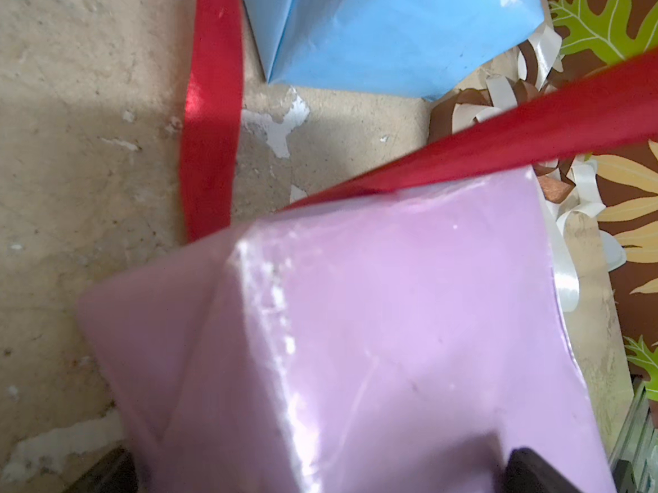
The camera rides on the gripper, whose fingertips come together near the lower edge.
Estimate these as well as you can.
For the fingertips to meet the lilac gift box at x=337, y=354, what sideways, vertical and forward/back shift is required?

I'd say 2 mm right, 45 mm up and 11 mm back.

